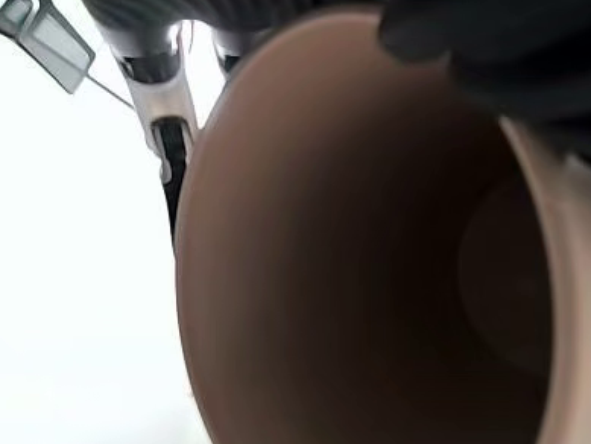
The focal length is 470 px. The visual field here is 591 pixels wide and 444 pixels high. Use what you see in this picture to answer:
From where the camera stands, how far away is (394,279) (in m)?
0.14

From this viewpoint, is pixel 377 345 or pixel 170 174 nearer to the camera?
pixel 377 345

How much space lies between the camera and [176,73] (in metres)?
0.14

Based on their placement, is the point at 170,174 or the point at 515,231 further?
the point at 170,174

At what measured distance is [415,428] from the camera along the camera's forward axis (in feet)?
0.37

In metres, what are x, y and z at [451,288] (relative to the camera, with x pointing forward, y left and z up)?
(0.149, -0.050, -0.022)

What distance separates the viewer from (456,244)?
0.488 ft

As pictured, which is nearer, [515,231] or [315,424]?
[315,424]

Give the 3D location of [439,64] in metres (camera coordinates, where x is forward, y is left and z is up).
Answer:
(0.093, -0.028, 0.030)

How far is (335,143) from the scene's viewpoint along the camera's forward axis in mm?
116

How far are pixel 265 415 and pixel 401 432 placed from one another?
0.113 ft

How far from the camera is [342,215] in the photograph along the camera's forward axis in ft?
0.43

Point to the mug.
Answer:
(363, 298)

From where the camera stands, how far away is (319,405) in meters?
0.11

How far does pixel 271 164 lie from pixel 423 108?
0.04 meters

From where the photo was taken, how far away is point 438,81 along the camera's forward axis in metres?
0.10

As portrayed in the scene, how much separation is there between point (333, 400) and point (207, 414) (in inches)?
1.22
